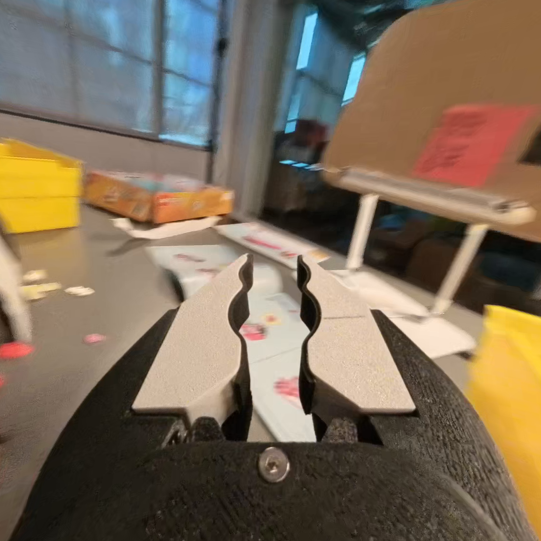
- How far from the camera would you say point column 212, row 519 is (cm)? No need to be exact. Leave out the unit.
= 4
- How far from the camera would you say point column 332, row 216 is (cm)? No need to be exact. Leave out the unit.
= 443
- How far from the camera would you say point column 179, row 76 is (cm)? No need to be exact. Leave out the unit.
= 304
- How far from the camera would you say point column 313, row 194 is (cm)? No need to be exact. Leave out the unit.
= 443
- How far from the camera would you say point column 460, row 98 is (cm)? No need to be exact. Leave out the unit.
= 30
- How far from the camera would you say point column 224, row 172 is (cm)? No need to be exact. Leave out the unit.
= 379
